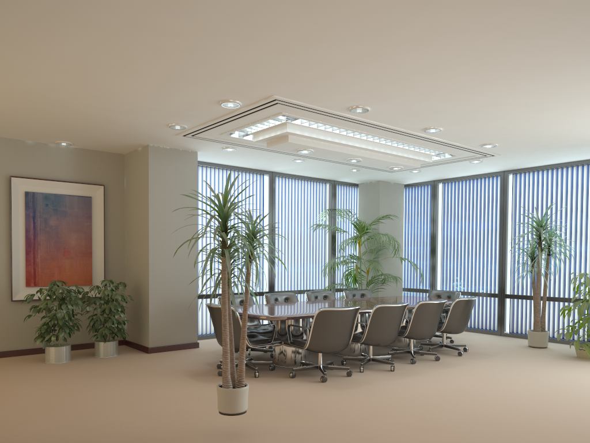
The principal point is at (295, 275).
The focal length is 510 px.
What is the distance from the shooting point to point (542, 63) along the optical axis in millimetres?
4239

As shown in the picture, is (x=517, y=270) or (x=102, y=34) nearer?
(x=102, y=34)

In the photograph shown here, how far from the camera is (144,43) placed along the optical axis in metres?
3.90

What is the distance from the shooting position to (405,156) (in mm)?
7602

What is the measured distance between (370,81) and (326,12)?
1.38 m

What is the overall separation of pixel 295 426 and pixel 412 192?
314 inches

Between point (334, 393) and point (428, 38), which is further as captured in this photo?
point (334, 393)

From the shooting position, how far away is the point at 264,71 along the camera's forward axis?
4.46 m

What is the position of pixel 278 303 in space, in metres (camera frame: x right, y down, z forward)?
(-0.24, 0.41, 7.37)

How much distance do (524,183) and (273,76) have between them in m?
6.35

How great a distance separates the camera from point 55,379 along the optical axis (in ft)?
19.1

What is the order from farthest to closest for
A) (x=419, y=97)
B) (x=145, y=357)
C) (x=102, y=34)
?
(x=145, y=357) → (x=419, y=97) → (x=102, y=34)

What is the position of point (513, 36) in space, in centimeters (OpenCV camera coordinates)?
(160, -175, 372)

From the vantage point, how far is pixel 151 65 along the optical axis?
4.34m

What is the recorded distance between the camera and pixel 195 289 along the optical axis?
25.9 feet

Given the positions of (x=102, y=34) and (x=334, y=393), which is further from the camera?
(x=334, y=393)

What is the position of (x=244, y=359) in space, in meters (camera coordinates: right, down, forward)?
(-0.40, 0.66, 3.99)

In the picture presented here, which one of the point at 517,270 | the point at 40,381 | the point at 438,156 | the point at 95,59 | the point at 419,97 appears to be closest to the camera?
the point at 95,59

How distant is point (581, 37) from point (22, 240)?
22.9 ft

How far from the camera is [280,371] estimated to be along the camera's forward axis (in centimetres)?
631

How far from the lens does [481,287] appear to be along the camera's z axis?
9.83 m

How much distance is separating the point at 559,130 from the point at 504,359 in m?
3.14

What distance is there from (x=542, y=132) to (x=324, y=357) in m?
4.14
